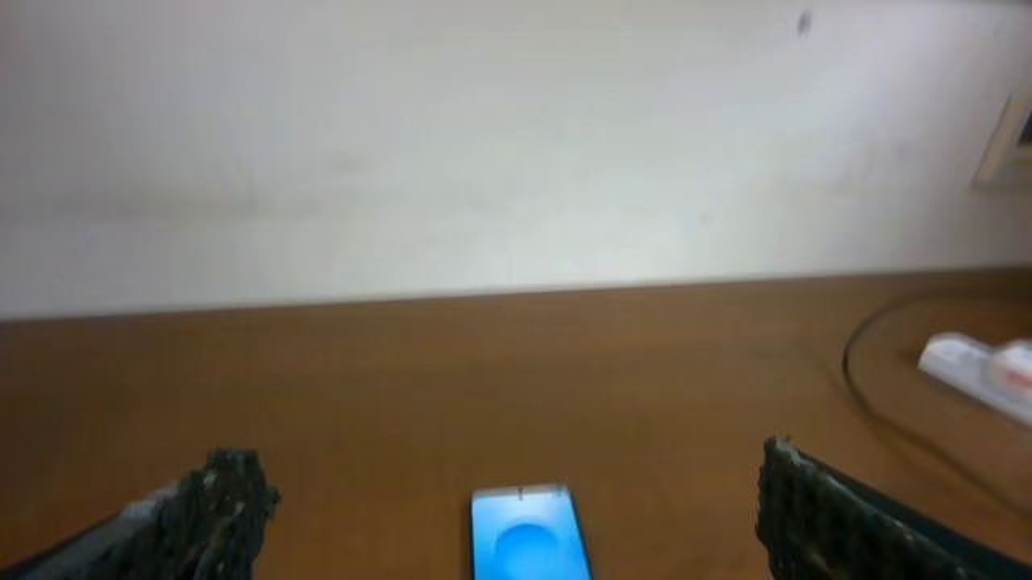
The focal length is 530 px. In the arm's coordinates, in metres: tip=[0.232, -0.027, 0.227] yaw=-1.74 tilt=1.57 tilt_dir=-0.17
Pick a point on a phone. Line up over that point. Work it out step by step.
Phone: pixel (528, 546)
Spot straight below the gripper: below the picture
Gap right in the picture ≈ 0.019 m
Gap up in the picture ≈ 0.166 m
Picture right, in the arm's axes = (cos(yaw), sin(yaw)) = (cos(-1.74), sin(-1.74)) = (-0.168, -0.986)
Picture up, in the arm's axes = (-sin(yaw), cos(yaw)) = (0.986, -0.168)
Move = gap right × picture right + gap up × picture up = 0.019 × (-0.168, -0.986) + 0.166 × (0.986, -0.168) = (0.160, -0.047) m
New position = tip + move = (0.232, -0.027) + (0.160, -0.047) = (0.392, -0.074) m
Length of the move = √(0.160² + (-0.047)²) = 0.167 m
Lined up before moving (within 0.02 m)? 0.167 ≥ 0.02, so no
